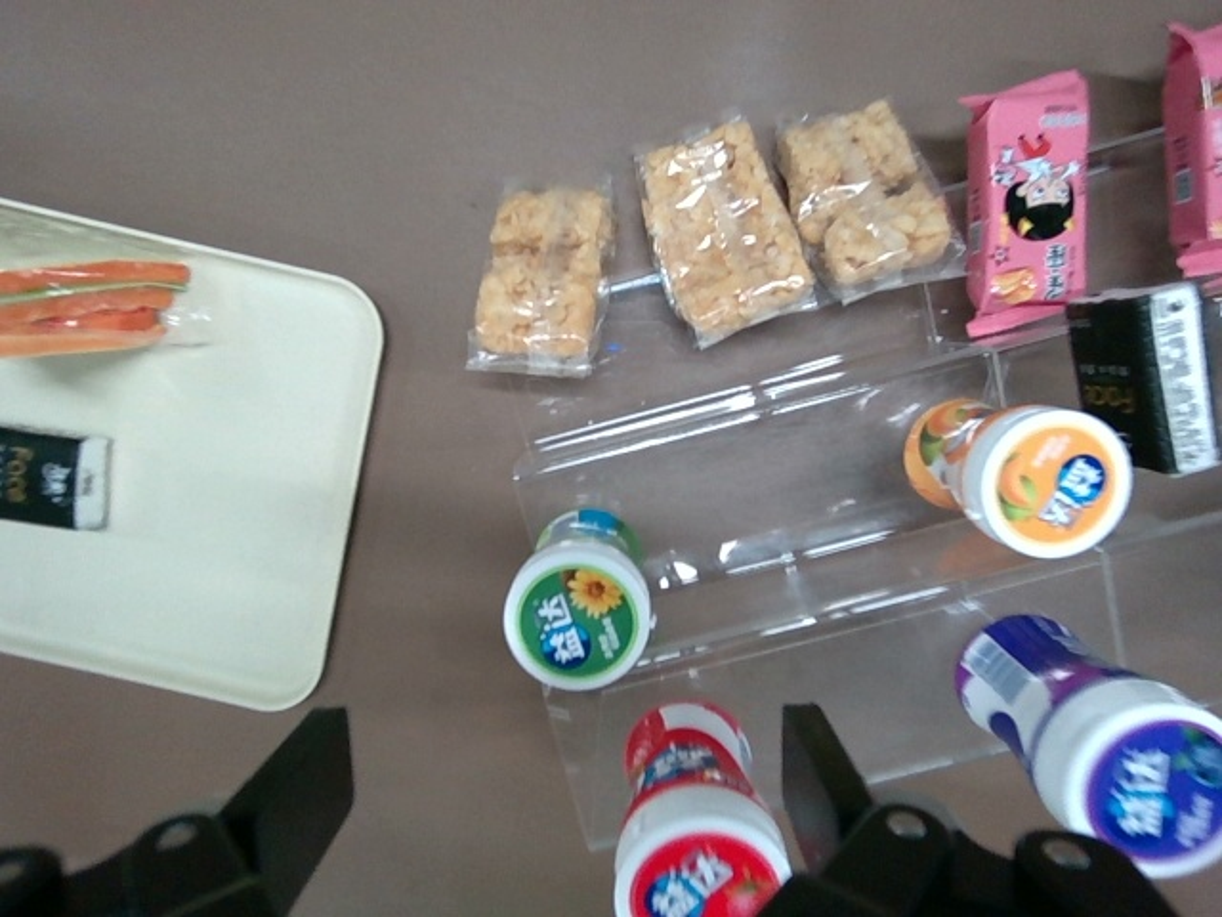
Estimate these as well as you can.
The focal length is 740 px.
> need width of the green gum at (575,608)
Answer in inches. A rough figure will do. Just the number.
2
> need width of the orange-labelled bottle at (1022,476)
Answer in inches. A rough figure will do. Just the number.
2
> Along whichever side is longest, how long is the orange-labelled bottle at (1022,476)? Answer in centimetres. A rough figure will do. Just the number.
9
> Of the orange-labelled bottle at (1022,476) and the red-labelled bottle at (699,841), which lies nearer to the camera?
red-labelled bottle
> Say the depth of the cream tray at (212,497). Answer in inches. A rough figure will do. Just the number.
17
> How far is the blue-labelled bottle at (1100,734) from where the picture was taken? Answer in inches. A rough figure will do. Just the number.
8
